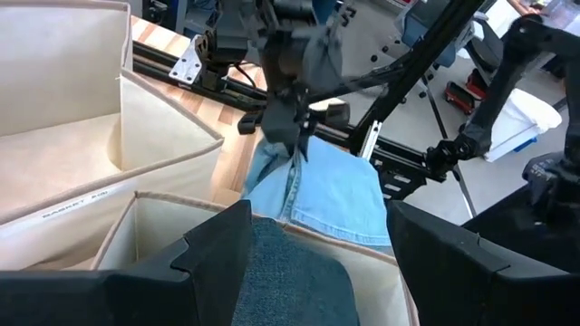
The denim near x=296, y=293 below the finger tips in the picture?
yes
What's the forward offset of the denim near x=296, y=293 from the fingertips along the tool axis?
about 9.5 centimeters
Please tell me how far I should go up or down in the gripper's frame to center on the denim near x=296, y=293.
12.7 centimeters down
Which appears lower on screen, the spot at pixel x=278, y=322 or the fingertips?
the spot at pixel x=278, y=322
